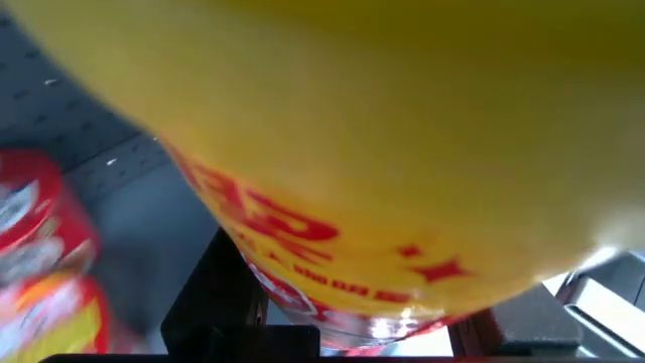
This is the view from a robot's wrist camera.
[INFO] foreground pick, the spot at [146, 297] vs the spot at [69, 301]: The spot at [69, 301]
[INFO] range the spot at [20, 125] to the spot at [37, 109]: 0.7 inches
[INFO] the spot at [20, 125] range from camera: 10.3 inches
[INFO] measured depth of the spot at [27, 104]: 10.0 inches
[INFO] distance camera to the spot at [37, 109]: 10.4 inches
